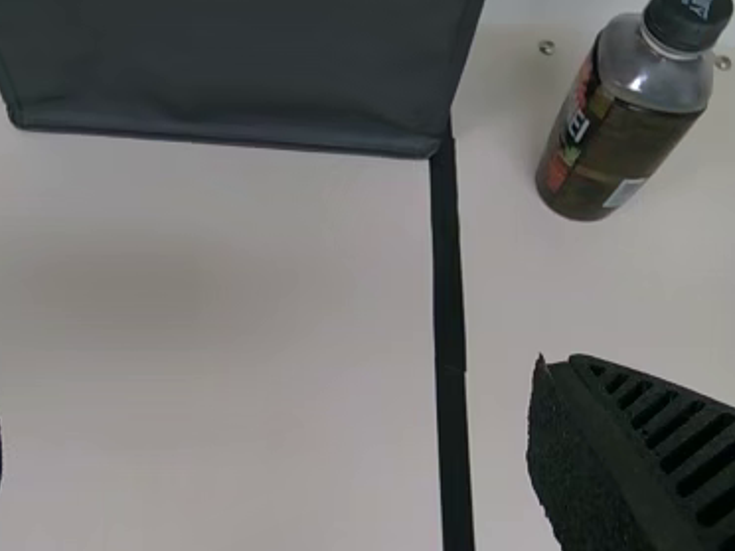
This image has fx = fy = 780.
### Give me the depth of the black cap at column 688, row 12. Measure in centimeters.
41.7

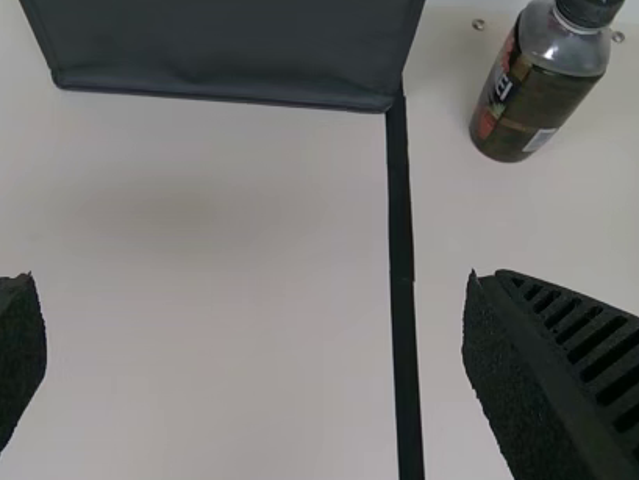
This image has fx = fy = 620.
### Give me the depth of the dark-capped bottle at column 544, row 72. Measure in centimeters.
43.9

